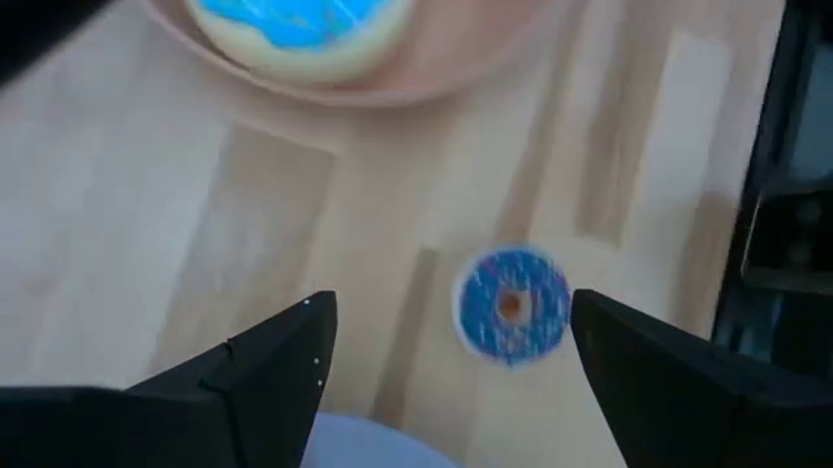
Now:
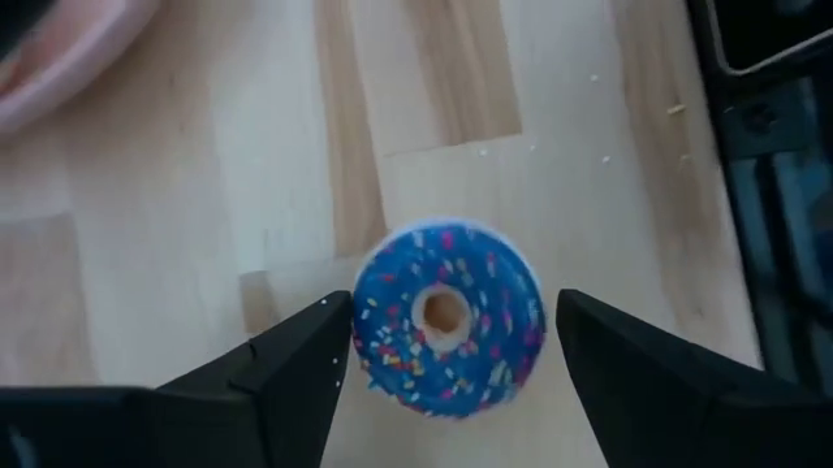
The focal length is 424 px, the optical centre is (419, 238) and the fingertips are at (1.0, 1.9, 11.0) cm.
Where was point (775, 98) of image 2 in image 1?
[757, 299]
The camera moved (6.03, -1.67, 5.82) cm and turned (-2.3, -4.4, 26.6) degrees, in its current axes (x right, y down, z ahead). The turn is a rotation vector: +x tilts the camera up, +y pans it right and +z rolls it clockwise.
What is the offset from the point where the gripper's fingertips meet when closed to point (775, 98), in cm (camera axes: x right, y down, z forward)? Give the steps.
Same point in image 1: (757, 299)
Lens distortion: small, but there's too little parallax to triangulate reliably
Depth by eye ≈ 10.1 cm
Right of the camera = (x - centre x) · depth / focal length = (775 - 419) · 10.1 / 424 = 8.5 cm
Down from the camera = (y - centre y) · depth / focal length = (98 - 238) · 10.1 / 424 = -3.3 cm
From the fingertips = (right, down, depth) - fingertips = (8.5, -3.3, 10.1) - (1.0, 1.9, 11.0) = (7.5, -5.2, -0.9) cm
Is that point where the fingertips would close? no
